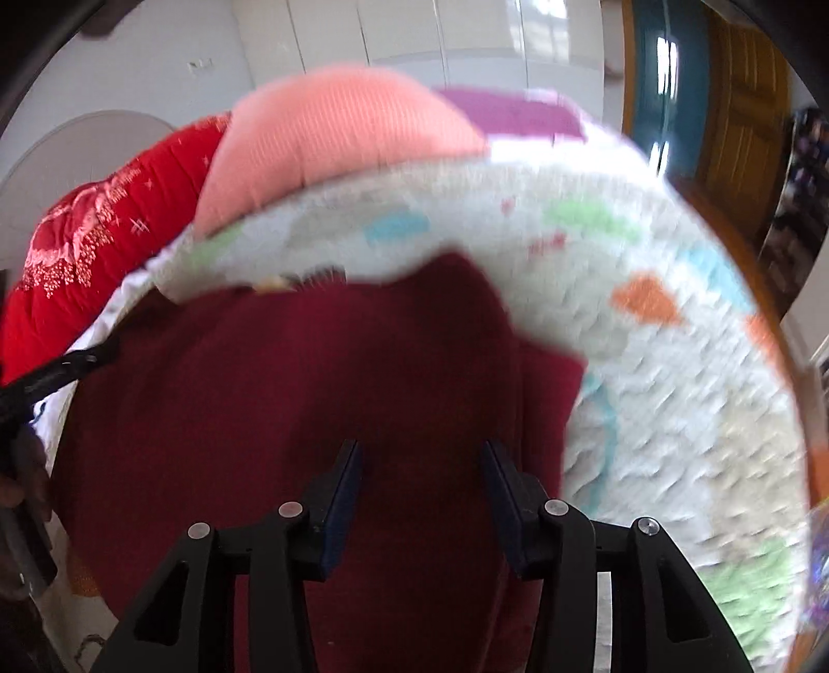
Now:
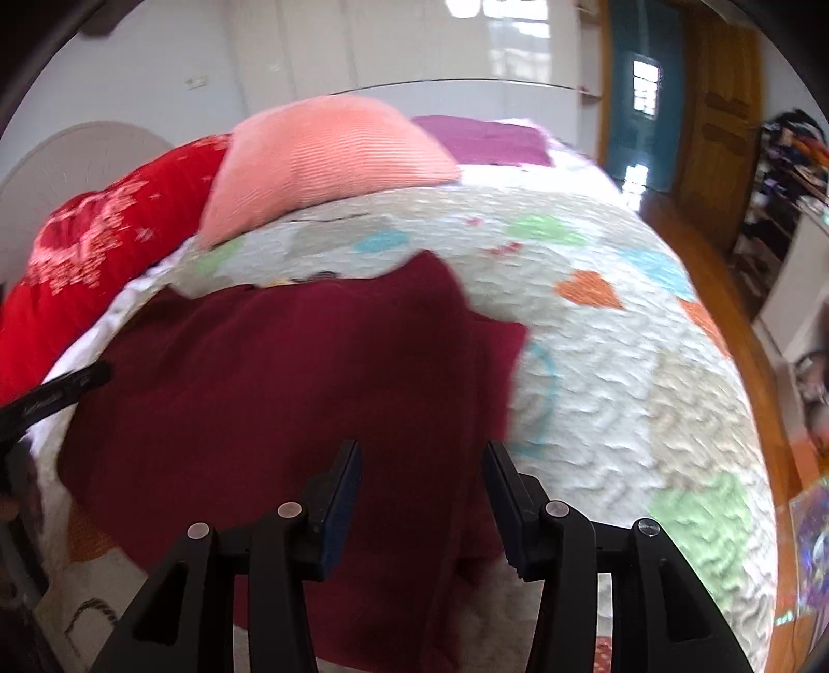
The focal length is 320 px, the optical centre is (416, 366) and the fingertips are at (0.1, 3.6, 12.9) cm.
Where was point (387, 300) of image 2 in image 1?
[405, 308]
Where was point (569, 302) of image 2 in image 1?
[626, 318]
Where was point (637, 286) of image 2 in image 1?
[697, 297]
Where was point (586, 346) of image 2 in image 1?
[648, 382]
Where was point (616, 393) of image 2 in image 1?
[679, 449]
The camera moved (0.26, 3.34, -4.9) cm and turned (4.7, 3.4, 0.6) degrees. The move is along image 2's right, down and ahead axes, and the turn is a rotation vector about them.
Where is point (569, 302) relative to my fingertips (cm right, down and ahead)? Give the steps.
In image 1: (626, 318)
Lens distortion: significant, but it mostly cancels in the depth
With the camera's turn undone = (626, 318) rotated by (-4.7, -3.4, -0.6) degrees = (598, 344)
Shift in y = 344 - 302 = 42 px
Pixels from centre = 344 - 366 = -22 px
Depth = (focal length * move down - pixels from centre * move ahead) / shift = (320 * 3.34 - (-22) * (-4.9)) / 42 = (1068.8 - 107.8) / 42 = 961 / 42 = 22.9 cm
Right of the camera ~ 12.1 cm
Down from the camera ~ -5.1 cm
From the fingertips = (right, down, depth) - fingertips = (12.1, -5.1, 22.9) - (0.1, 3.6, 12.9) = (12.0, -8.7, 10.0) cm
Between the fingers? no
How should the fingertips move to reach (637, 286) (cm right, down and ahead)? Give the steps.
In image 1: (697, 297)
Lens distortion: significant, but it mostly cancels in the depth
With the camera's turn undone = (697, 297) rotated by (-4.7, -3.4, -0.6) degrees = (661, 324)
Shift in y = 324 - 286 = 38 px
Pixels from centre = 324 - 366 = -42 px
Depth = (focal length * move down - pixels from centre * move ahead) / shift = (320 * 3.34 - (-42) * (-4.9)) / 38 = (1068.8 - 205.8) / 38 = 863 / 38 = 22.7 cm
Right of the camera ~ 19.6 cm
Down from the camera ~ -7.1 cm
From the fingertips = (right, down, depth) - fingertips = (19.6, -7.1, 22.7) - (0.1, 3.6, 12.9) = (19.5, -10.7, 9.8) cm
Between the fingers? no
